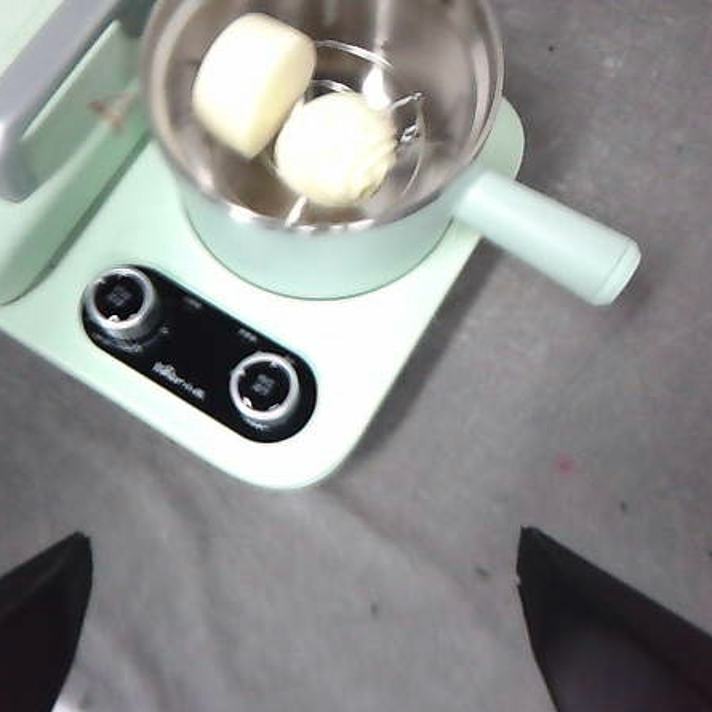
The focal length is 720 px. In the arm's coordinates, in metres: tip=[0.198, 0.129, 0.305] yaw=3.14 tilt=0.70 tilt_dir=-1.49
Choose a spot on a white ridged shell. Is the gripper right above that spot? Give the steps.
White ridged shell: at (335, 148)
Where the gripper would land: (338, 602)
Gap right in the image ~ 0.003 m
Gap up in the image ~ 0.192 m
Image right, in the arm's axes = (cos(yaw), sin(yaw)) = (cos(3.14), sin(3.14)) = (-1.000, 0.002)
Image up, in the arm's axes = (-sin(yaw), cos(yaw)) = (-0.002, -1.000)
Move = gap right * image right + gap up * image up = 0.003 * (-1.000, 0.002) + 0.192 * (-0.002, -1.000) = (-0.003, -0.192) m
Goal = tip + move = (0.198, 0.129) + (-0.003, -0.192) = (0.195, -0.063) m
Length of the move = sqrt((-0.003)**2 + (-0.192)**2) = 0.192 m
Lined up (within 0.02 m)? 0.192 >= 0.02, so no
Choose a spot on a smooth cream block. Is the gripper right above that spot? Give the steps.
Smooth cream block: at (255, 82)
Where the gripper would land: (338, 602)
Gap right in the image ~ -0.032 m
Gap up in the image ~ 0.220 m
Image right, in the arm's axes = (cos(yaw), sin(yaw)) = (cos(3.14), sin(3.14)) = (-1.000, 0.002)
Image up, in the arm's axes = (-sin(yaw), cos(yaw)) = (-0.002, -1.000)
Move = gap right * image right + gap up * image up = -0.032 * (-1.000, 0.002) + 0.220 * (-0.002, -1.000) = (0.032, -0.220) m
Goal = tip + move = (0.198, 0.129) + (0.032, -0.220) = (0.230, -0.091) m
Length of the move = sqrt(0.032**2 + (-0.220)**2) = 0.222 m
Lined up (within 0.02 m)? 0.222 >= 0.02, so no
